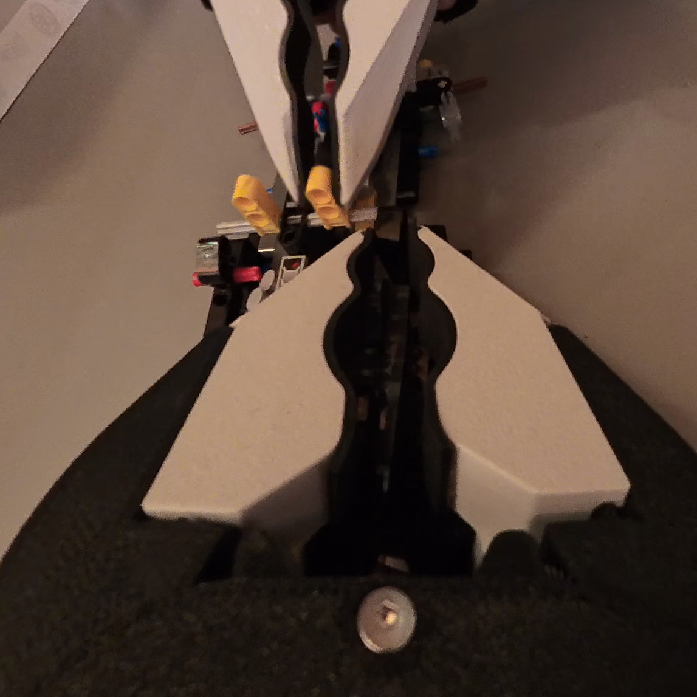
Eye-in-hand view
- Camera-wise, the black building-brick chassis @ (225,262) or the connector @ (321,194), which is closer?
= connector
- How distant is the connector @ (321,194) from the black building-brick chassis @ (225,262)? Report lengths in meters. Number only.
= 0.043
- How far is the point at (496,355) away from the point at (605,256)? Report lengths in meters. Number only.
= 0.114
- What's the length of the vector from the point at (446,306) to the point at (103,401)? Report lengths in meters. Number only.
= 0.157
- Work out which of the point at (496,355) and the point at (34,392) is closer to the camera.
= point at (496,355)
- Between the point at (605,256) and the point at (101,99), which is further from where the shot was taken?
= point at (101,99)
